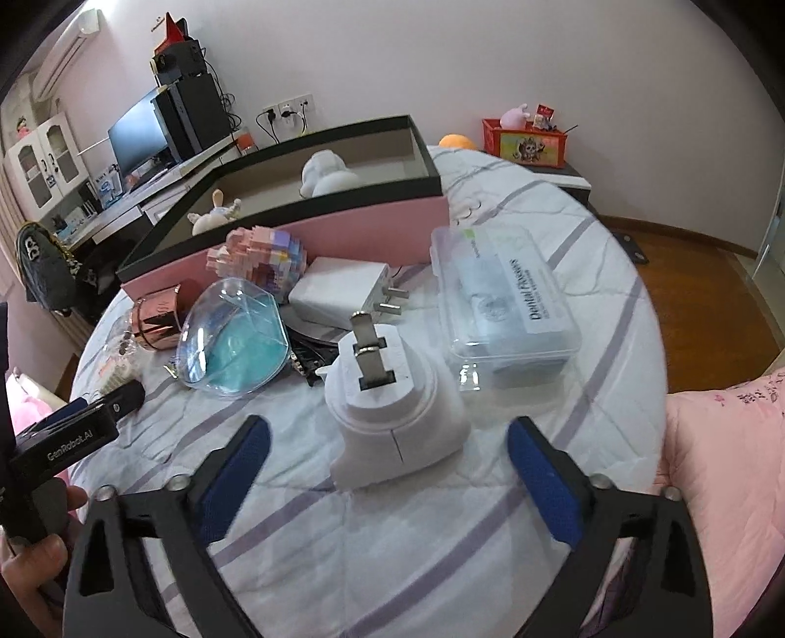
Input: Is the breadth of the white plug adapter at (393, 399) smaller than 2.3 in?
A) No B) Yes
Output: B
